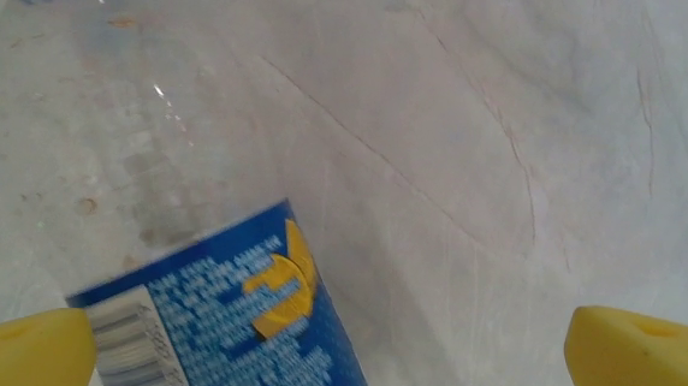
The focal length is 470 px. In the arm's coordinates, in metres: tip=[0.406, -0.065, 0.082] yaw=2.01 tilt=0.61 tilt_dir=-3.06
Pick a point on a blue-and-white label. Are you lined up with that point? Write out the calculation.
Blue-and-white label: at (224, 346)
Going straight down, the gripper lands at: (317, 321)
Offset right in the image ~ -0.019 m
Offset up in the image ~ -0.003 m
Image right, in the arm's axes = (cos(yaw), sin(yaw)) = (cos(2.01), sin(2.01)) = (-0.425, 0.905)
Image up, in the arm's axes = (-sin(yaw), cos(yaw)) = (-0.905, -0.425)
Move = offset right * image right + offset up * image up = -0.019 * (-0.425, 0.905) + (-0.003) * (-0.905, -0.425) = (0.011, -0.016) m
Goal = tip + move = (0.406, -0.065) + (0.011, -0.016) = (0.417, -0.081) m
Length of the move = sqrt(0.011**2 + (-0.016)**2) = 0.019 m
Lined up (within 0.02 m)? 0.019 < 0.02, so yes
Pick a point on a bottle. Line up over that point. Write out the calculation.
Bottle: at (194, 274)
Going straight down, the gripper lands at: (317, 321)
Offset right in the image ~ -0.025 m
Offset up in the image ~ 0.012 m
Image right, in the arm's axes = (cos(yaw), sin(yaw)) = (cos(2.01), sin(2.01)) = (-0.425, 0.905)
Image up, in the arm's axes = (-sin(yaw), cos(yaw)) = (-0.905, -0.425)
Move = offset right * image right + offset up * image up = -0.025 * (-0.425, 0.905) + 0.012 * (-0.905, -0.425) = (0.000, -0.028) m
Goal = tip + move = (0.406, -0.065) + (0.000, -0.028) = (0.406, -0.093) m
Length of the move = sqrt(0.000**2 + (-0.028)**2) = 0.028 m
Already lined up (within 0.02 m)? 0.028 >= 0.02, so no
